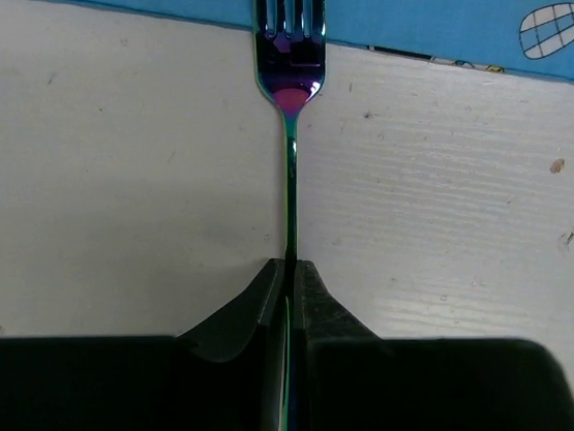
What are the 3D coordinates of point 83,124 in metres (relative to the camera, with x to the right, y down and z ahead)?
(-0.071, -0.032, 0.145)

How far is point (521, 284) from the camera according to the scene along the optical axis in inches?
5.83

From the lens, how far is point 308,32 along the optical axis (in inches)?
5.20

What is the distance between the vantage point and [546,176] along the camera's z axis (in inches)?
5.53

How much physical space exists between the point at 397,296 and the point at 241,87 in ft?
0.311

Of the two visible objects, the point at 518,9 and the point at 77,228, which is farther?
the point at 77,228

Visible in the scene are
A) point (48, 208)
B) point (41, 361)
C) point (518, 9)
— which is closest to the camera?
point (41, 361)

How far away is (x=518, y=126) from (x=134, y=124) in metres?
0.134

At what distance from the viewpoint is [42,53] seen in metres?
0.141

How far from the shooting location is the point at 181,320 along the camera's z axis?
0.514 feet

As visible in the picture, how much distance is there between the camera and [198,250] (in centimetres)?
15.1

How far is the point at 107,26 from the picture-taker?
0.455ft

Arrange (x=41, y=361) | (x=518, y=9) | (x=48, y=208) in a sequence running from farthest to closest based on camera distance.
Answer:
(x=48, y=208), (x=518, y=9), (x=41, y=361)

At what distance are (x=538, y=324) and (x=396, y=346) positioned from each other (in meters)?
0.151

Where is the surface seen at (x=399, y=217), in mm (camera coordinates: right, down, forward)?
(41, 1, 146)

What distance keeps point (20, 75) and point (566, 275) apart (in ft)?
0.688

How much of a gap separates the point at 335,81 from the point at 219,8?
4.5 cm

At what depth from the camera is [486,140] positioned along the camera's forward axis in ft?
0.457

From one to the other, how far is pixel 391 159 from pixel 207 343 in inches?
3.77

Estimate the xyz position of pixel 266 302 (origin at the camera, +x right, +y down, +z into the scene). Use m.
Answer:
(-0.005, 0.021, 0.100)

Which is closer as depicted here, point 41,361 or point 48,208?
point 41,361

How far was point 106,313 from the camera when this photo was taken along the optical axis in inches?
6.20
